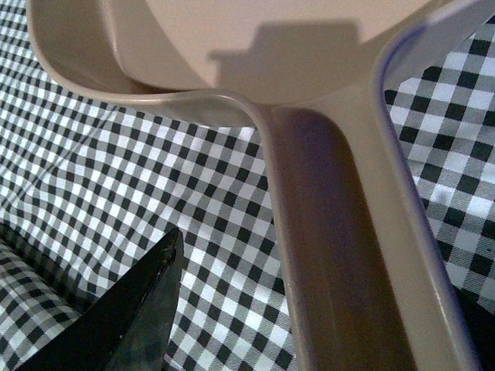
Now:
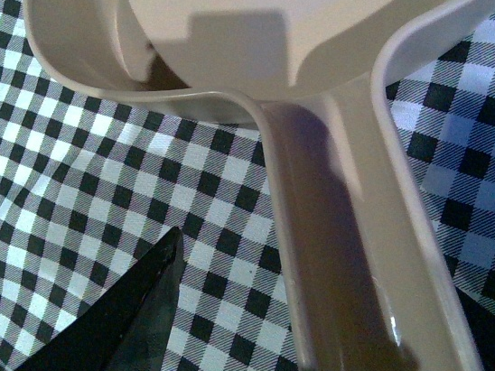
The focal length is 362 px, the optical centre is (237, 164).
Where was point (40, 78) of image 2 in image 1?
[165, 140]
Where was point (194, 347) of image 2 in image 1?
[266, 326]
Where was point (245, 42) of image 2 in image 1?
hidden
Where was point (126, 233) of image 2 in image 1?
[223, 248]
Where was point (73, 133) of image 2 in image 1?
[188, 179]
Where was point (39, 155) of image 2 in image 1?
[164, 192]
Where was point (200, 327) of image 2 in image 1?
[269, 312]
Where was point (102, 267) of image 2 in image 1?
[206, 270]
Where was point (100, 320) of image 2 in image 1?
on the gripper
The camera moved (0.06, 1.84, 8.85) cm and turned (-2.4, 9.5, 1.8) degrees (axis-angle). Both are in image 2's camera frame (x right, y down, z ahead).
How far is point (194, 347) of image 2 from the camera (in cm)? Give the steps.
In image 1: (266, 326)
Lens distortion: small
With the camera's turn undone = (266, 326) rotated by (2.4, -9.5, -1.8) degrees = (211, 308)
Shift in y = 308 − 347 = -39 px
Pixels from centre = 308 − 164 = 144 px
Depth = (focal length × move down − pixels from centre × move ahead) / shift = (362 × 1.84 − 144 × 8.85) / (-39) = (666.08 − 1274.4) / (-39) = -608.32 / (-39) = 15.6 cm
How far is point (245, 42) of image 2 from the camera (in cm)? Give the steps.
In image 1: hidden, so can't triangulate
Depth by eye ≈ 17.2 cm
